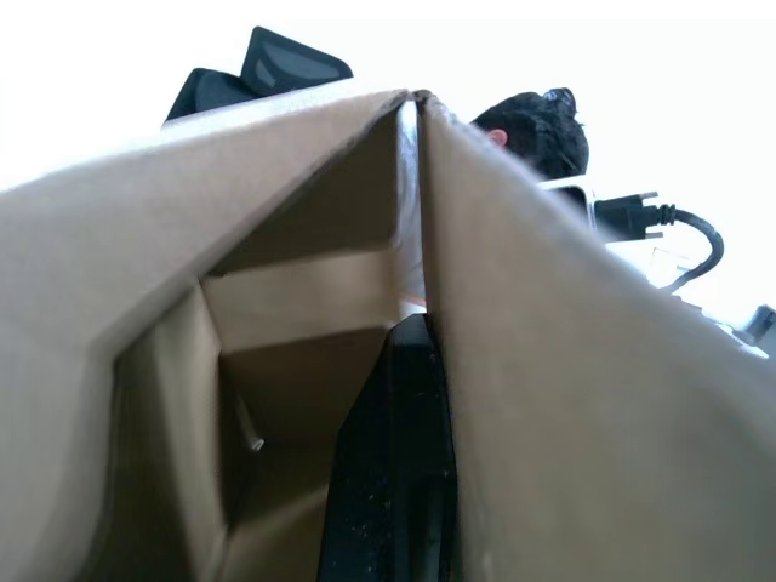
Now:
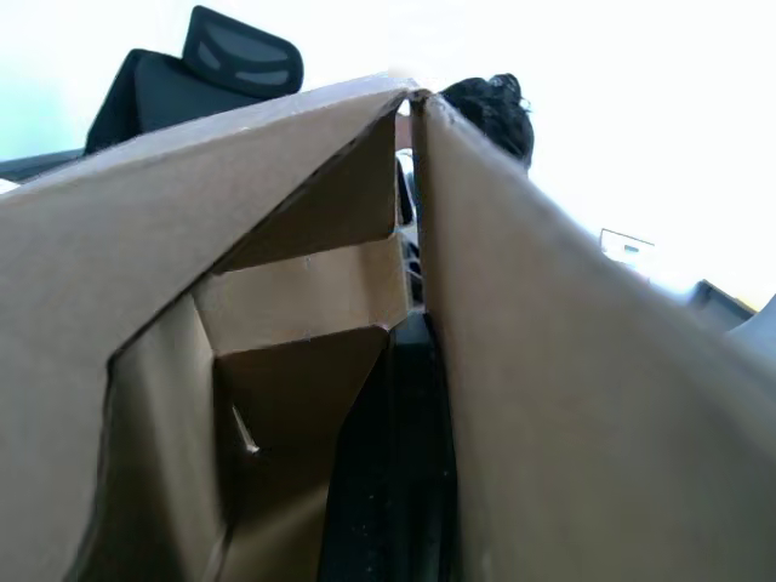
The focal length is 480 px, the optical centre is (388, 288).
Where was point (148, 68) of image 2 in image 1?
[208, 85]
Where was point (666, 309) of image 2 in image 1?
on the gripper
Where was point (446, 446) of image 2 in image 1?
on the gripper
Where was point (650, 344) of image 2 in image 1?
on the gripper
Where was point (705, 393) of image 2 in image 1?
on the gripper
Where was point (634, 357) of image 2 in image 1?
on the gripper
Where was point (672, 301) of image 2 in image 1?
on the gripper
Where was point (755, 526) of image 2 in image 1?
on the gripper
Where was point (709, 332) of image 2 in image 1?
on the gripper
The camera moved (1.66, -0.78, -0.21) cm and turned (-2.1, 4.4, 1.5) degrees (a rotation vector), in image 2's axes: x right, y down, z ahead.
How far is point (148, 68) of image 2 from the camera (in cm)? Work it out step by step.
Match in image 1: (208, 85)
Lens distortion: small
Without the rotation = (208, 85) rotated by (2.1, -4.4, -1.5) degrees = (155, 62)
Disparity in x = 155 - 148 = 7 px, too small to triangulate
Depth: about 89.9 cm
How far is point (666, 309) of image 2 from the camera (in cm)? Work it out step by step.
Match in image 1: it moves with the camera, so can't triangulate
Depth: about 3.9 cm
